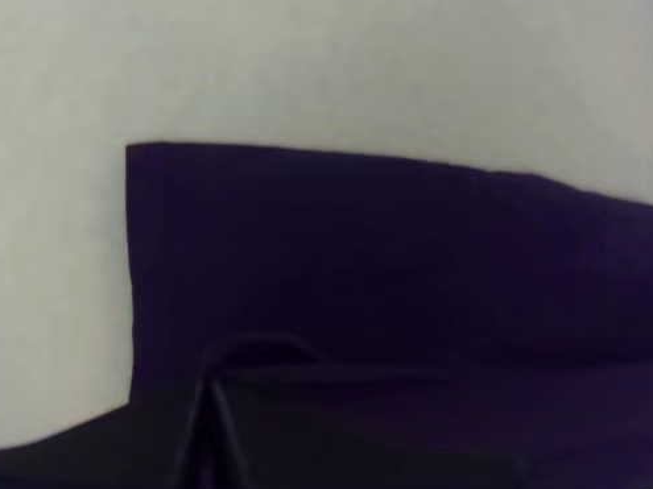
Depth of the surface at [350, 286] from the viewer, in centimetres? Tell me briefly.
Looks like 21.9cm.
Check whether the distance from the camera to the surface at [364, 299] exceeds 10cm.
yes
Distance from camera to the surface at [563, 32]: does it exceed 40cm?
no
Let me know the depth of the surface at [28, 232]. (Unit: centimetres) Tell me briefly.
Roughly 17.9cm from the viewpoint.
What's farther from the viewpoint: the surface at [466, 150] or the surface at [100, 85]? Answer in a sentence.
The surface at [466, 150] is more distant.
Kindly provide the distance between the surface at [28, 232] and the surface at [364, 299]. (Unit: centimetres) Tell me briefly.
About 16.5cm apart.
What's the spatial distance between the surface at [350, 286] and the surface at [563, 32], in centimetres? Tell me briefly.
Best guess: 27.8cm.
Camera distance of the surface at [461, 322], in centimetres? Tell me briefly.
Depth: 23.6cm.
